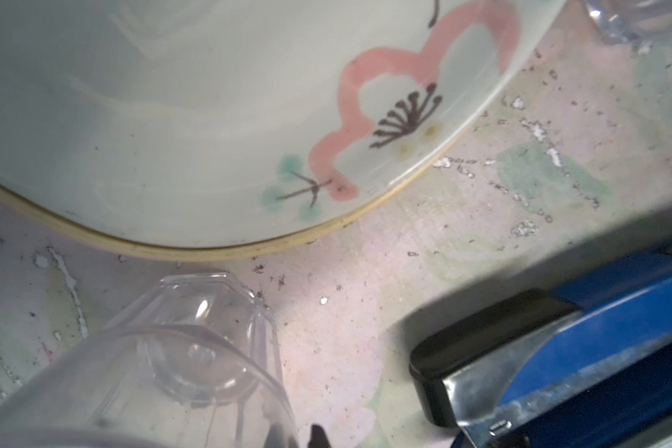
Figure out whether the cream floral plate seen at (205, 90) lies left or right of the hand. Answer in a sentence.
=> In the photo, the cream floral plate seen at (205, 90) is found to the left of the gripper.
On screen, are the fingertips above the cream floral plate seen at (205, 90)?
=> No.
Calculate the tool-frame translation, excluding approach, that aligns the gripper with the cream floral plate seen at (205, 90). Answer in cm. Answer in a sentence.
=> To line the gripper up with the cream floral plate seen at (205, 90) in its own frame, it should move 2.4 cm left and 8.5 cm up.
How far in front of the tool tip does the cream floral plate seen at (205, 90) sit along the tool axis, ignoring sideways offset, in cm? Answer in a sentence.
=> Ignoring sideways offset, the cream floral plate seen at (205, 90) is ahead of the fingertips along the tool axis by 4.2 cm.
